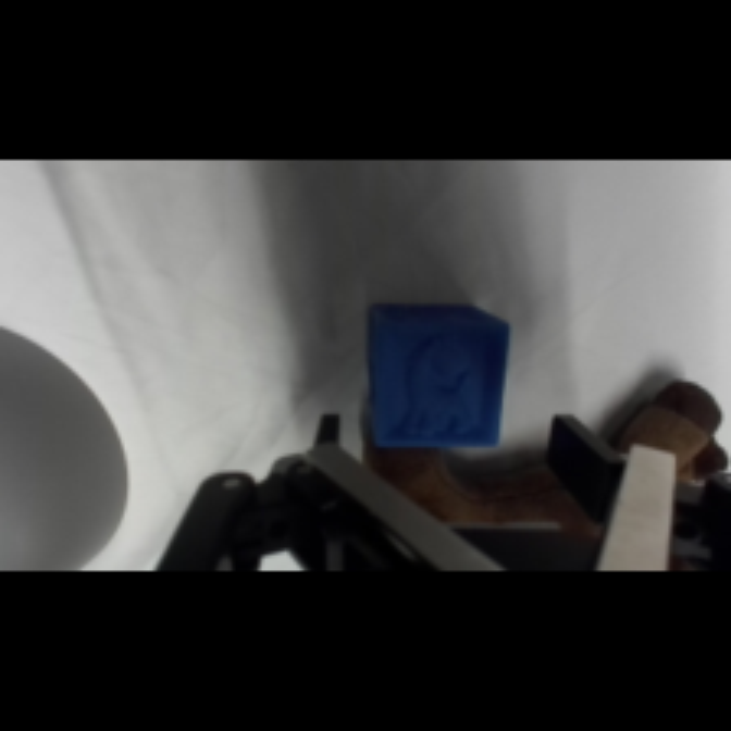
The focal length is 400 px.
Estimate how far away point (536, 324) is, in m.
0.21
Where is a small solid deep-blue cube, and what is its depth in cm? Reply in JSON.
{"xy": [438, 373], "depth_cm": 16.9}
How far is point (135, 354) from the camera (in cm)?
21.3
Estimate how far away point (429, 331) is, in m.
0.16
